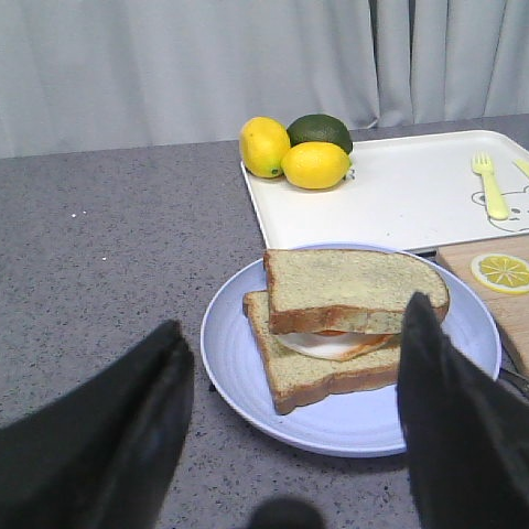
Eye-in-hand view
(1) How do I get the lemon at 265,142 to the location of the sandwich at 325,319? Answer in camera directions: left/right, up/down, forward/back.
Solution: 6.3 centimetres right, then 17.3 centimetres down, then 26.6 centimetres back
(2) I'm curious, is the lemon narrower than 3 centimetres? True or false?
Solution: False
